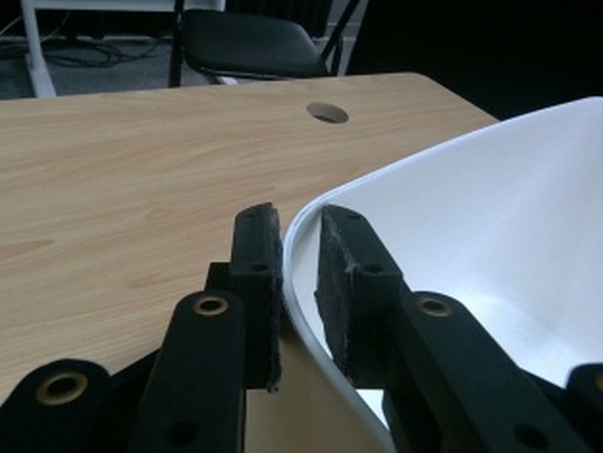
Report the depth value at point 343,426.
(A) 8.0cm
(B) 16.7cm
A
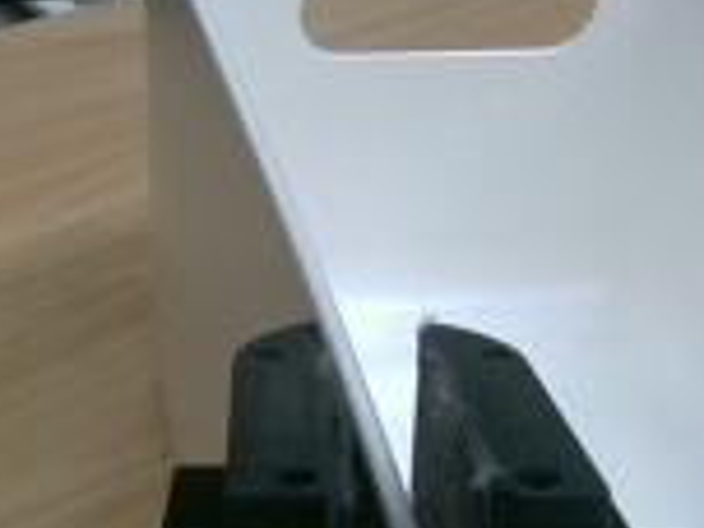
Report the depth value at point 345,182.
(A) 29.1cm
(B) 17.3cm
A
